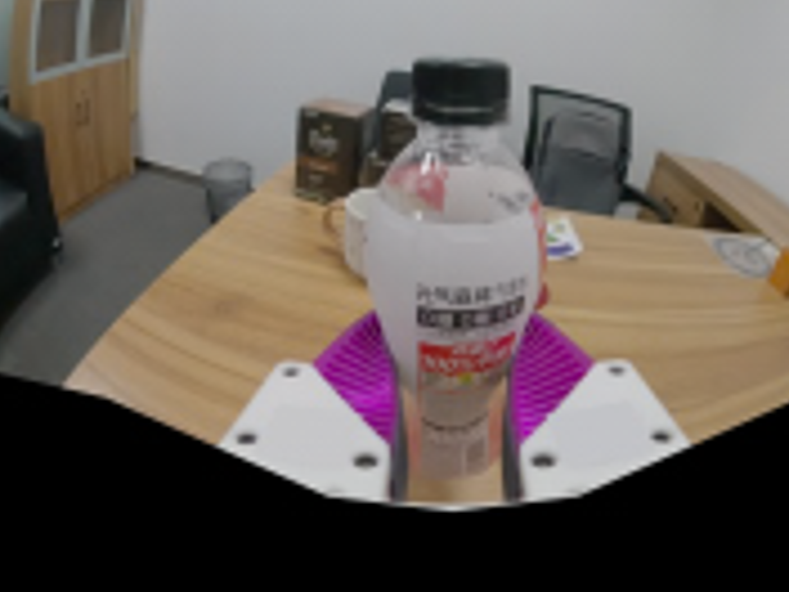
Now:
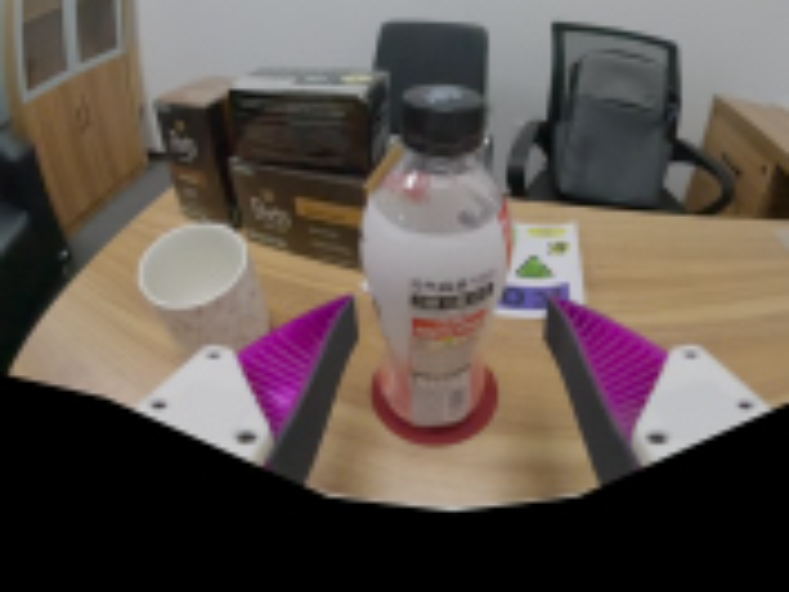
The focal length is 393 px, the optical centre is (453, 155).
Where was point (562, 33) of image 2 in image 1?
[537, 95]
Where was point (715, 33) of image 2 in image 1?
[663, 99]
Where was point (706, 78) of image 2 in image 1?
[652, 137]
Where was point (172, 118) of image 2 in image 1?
[317, 122]
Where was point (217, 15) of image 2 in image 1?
[226, 40]
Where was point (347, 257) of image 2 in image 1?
hidden
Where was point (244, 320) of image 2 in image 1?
hidden
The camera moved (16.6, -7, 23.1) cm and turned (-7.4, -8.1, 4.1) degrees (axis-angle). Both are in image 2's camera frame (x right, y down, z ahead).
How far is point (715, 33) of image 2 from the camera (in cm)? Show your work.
Same point in image 1: (663, 99)
Lens distortion: too large to triangulate
Estimated depth ~ 131.4 cm
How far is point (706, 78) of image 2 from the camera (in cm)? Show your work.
Same point in image 1: (652, 137)
Lens distortion: too large to triangulate
Estimated depth ~ 140.1 cm
